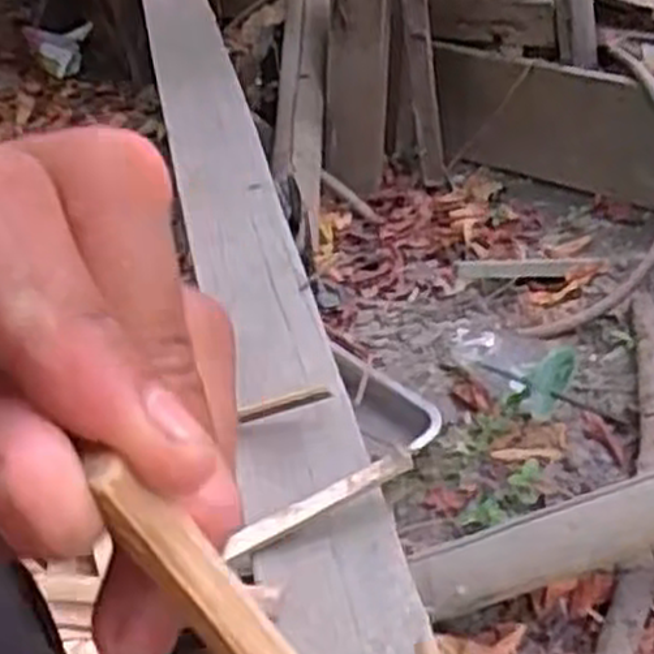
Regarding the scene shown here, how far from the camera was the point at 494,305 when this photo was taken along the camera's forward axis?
132.2 cm

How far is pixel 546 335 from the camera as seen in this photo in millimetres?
1267

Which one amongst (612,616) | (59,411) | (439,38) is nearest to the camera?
(59,411)

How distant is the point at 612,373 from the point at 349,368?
0.327m

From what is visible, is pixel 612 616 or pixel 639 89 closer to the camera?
pixel 612 616

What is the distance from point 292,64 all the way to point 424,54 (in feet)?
0.749

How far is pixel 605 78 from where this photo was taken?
1.441 meters

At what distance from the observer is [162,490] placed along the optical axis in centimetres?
11.5

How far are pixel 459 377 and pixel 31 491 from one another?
1.141m

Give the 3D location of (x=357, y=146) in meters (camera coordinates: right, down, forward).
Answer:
(0.052, -0.304, 1.659)

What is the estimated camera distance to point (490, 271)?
1.353 metres

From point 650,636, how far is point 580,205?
28.91 inches

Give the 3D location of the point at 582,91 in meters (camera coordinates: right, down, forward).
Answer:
(0.386, -0.354, 1.471)

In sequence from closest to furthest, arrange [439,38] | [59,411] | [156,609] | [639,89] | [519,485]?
[59,411] → [156,609] → [519,485] → [639,89] → [439,38]

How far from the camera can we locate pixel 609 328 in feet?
4.102

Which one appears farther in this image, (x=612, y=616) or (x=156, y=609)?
(x=612, y=616)

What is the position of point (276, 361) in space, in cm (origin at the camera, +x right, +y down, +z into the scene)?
(-4.4, 3.0, 90.6)

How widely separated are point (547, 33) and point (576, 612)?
0.903 m

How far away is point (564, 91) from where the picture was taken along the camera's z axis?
1489 millimetres

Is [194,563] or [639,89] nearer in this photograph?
[194,563]

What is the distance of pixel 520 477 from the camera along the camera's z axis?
1.075 m

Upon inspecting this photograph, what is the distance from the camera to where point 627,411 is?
114.1cm

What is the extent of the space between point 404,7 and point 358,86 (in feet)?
0.480
